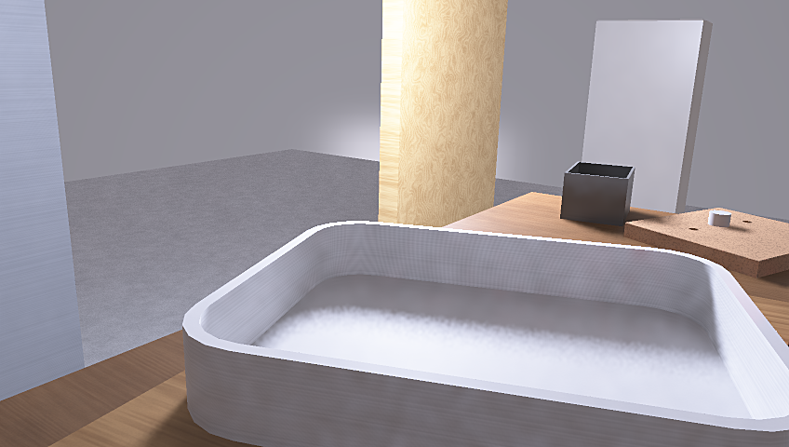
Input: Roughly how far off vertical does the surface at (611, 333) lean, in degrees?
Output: 90°
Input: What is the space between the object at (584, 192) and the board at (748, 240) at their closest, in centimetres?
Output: 2.8 cm
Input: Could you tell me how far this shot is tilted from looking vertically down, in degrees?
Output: 75°
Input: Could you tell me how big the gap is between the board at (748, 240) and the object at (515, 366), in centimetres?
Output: 13.1 cm
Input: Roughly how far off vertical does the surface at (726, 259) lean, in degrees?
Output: 0°
